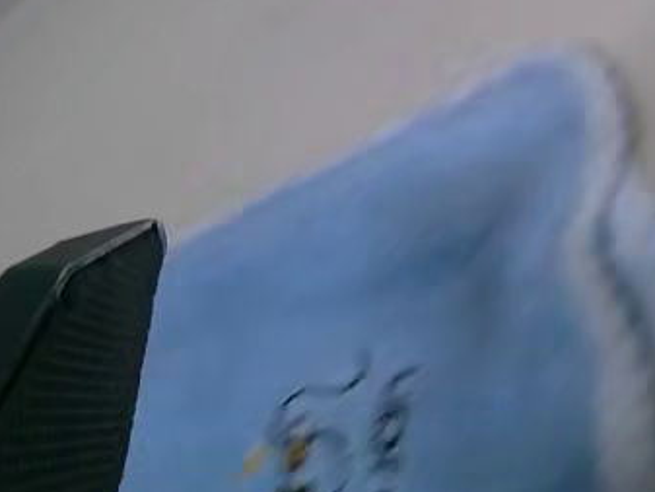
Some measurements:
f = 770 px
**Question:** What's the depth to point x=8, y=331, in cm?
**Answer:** 6.8 centimeters

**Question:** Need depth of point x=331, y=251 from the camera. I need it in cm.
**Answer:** 19.9 centimeters

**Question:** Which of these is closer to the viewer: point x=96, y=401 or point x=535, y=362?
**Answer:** Point x=96, y=401

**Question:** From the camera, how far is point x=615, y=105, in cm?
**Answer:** 15.6 centimeters

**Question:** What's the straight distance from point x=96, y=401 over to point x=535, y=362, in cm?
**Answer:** 8.9 centimeters

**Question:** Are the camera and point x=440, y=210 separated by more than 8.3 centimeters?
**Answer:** Yes

